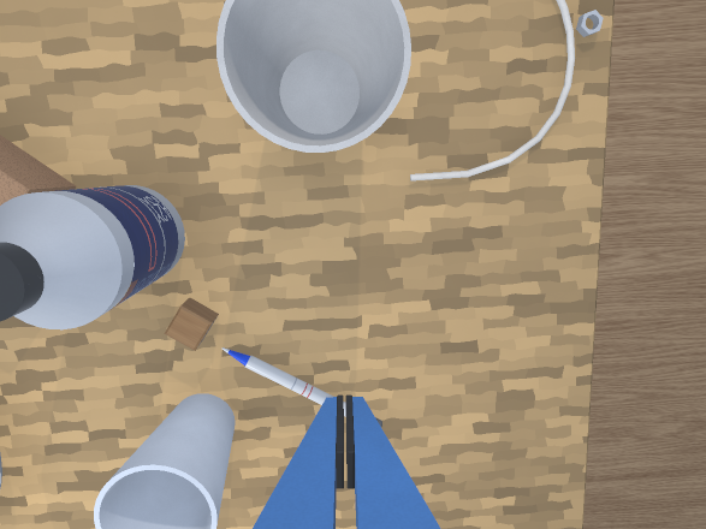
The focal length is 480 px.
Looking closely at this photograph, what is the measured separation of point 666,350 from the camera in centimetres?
127.2

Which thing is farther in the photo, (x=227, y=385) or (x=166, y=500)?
(x=227, y=385)

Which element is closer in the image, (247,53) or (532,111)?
(247,53)

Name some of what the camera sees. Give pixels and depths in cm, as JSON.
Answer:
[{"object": "nut", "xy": [595, 23], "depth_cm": 31.1}, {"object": "pen", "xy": [283, 379], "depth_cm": 34.2}, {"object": "block", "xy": [191, 324], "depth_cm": 31.6}, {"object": "cup", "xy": [314, 60], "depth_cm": 30.6}, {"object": "bottle", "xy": [70, 255], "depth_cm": 20.8}]

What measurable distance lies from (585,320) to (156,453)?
302 millimetres

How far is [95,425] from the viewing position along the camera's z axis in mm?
351

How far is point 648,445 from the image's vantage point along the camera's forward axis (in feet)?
4.352

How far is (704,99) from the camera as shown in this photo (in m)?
1.147

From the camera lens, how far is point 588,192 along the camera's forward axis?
335mm

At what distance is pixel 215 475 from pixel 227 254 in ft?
0.466

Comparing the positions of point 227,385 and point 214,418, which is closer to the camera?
point 214,418

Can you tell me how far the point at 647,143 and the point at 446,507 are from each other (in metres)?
1.120

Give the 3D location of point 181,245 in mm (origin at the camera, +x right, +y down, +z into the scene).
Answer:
(-116, -13, 321)

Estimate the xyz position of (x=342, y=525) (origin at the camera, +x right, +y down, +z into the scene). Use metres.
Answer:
(-0.009, 0.210, 0.379)

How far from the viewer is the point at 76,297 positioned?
0.702 feet

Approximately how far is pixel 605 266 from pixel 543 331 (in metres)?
1.000

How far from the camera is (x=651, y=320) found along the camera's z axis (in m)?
1.253

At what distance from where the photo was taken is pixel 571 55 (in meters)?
0.313
